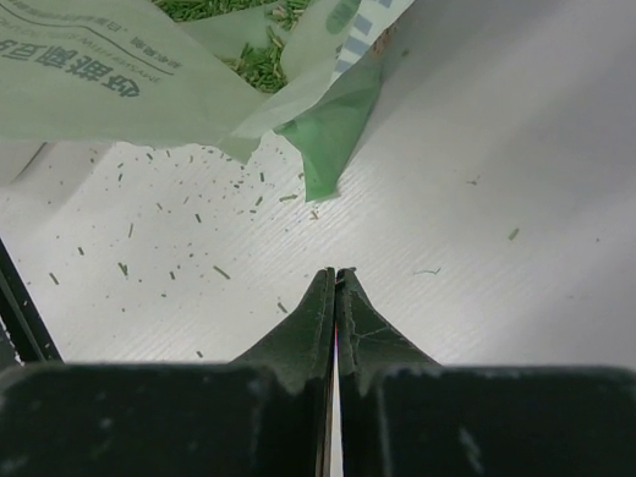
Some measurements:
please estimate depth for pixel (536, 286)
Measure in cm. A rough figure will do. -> Approximately 25 cm.
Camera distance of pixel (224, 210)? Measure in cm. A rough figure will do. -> Close to 35 cm.
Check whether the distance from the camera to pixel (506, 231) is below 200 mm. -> no
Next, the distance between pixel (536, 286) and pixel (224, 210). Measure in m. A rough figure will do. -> Around 0.21 m, point to point.
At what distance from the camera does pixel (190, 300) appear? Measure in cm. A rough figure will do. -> About 36 cm from the camera.
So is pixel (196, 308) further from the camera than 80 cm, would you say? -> no
